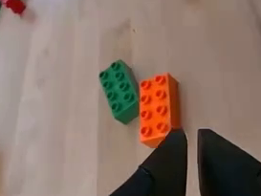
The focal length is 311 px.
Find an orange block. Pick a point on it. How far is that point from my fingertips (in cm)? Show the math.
Where the fingertips would meet: at (188, 148), depth ≈ 11.0 cm
Orange block: at (158, 106), depth ≈ 27.7 cm
Ahead = object depth - fingertip depth = 27.7 - 11.0 = 16.7 cm
Right of the fingertips ≈ -1.2 cm
Down from the fingertips ≈ -0.8 cm
Straight-line distance = √(ahead² + right² + down²) = √(16.7² + (-1.2)² + (-0.8)²) = 16.8 cm
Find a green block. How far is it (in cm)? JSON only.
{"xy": [121, 91], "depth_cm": 31.4}
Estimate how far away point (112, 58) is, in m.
0.372
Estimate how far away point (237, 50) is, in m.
0.287
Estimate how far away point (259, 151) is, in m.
0.236
